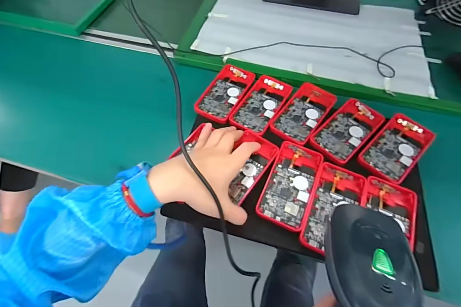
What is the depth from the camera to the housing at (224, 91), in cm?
47.2
